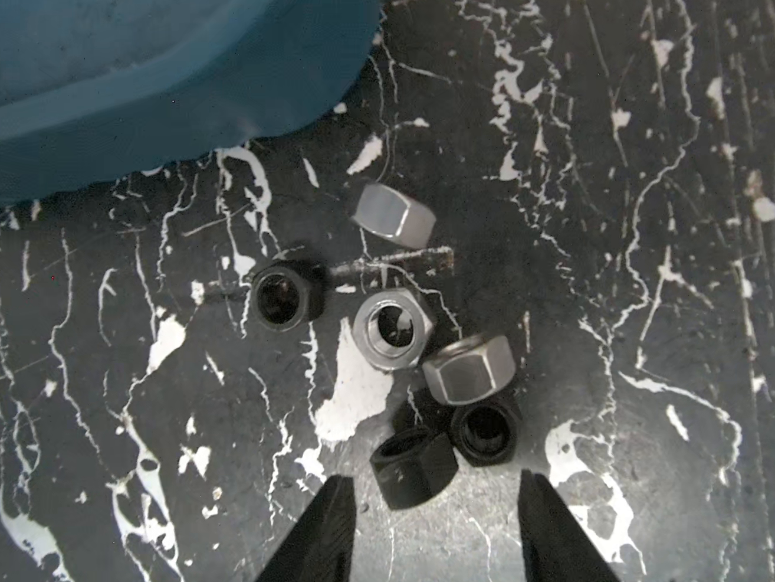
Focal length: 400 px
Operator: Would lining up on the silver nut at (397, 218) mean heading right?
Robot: No.
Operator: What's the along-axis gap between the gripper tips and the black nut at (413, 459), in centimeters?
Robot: About 1.5 centimeters.
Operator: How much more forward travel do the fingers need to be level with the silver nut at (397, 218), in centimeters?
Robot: About 4.2 centimeters.
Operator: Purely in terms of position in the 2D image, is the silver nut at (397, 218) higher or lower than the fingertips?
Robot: Higher.
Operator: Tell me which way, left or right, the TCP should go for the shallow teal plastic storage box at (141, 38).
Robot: Left.
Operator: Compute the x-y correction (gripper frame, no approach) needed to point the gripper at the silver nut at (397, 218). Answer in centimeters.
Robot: 1.2 centimeters to the left / 5.0 centimeters up.
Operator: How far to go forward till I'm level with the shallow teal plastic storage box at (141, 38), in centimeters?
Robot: About 10.0 centimeters.
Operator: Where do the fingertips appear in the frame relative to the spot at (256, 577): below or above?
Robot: Above.
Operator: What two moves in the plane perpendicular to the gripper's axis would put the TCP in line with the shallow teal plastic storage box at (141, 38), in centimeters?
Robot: 10.9 centimeters to the left / 9.4 centimeters up.
